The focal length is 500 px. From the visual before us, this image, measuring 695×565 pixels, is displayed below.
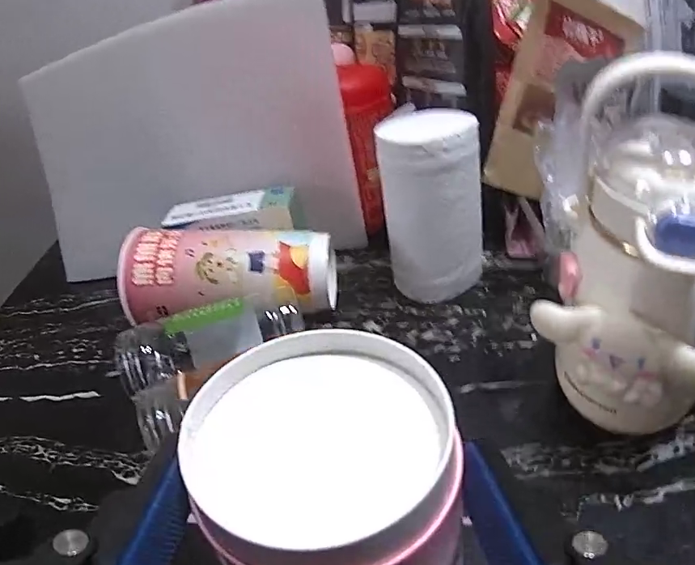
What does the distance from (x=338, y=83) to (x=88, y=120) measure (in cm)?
25.8

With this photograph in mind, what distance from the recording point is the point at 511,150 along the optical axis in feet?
1.255

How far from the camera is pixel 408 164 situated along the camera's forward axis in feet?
1.077

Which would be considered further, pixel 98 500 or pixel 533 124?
pixel 533 124

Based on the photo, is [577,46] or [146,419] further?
[577,46]

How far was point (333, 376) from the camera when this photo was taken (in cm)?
10.4

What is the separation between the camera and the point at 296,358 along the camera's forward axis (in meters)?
0.111

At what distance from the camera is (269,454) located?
91 millimetres

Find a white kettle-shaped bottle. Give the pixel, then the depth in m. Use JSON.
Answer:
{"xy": [647, 311], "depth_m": 0.195}

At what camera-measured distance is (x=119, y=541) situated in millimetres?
71

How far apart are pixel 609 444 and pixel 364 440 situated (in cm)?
23.0

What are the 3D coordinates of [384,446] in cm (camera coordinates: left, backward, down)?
(-0.7, -9.0, 3.1)

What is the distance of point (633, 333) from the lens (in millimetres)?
196

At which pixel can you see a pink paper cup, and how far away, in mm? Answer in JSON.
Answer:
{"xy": [332, 521], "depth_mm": 79}

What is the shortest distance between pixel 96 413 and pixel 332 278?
8.46 inches

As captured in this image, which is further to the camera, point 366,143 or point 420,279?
point 366,143

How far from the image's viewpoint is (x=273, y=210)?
411 millimetres

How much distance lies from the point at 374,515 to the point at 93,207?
19.87 inches

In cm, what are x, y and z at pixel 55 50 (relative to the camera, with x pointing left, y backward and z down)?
(41.6, -57.3, -34.4)
